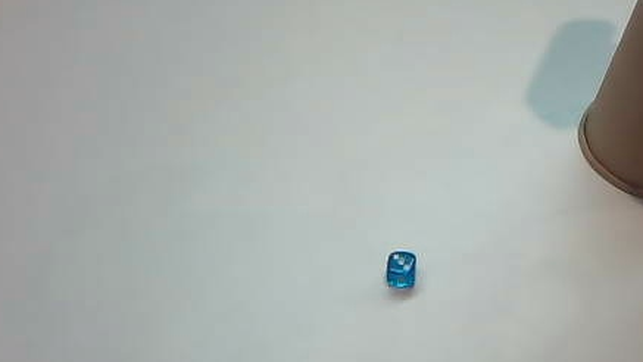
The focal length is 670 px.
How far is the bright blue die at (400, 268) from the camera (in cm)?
27.2
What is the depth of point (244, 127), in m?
0.34
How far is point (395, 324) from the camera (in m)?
0.27
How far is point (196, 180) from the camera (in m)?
0.32
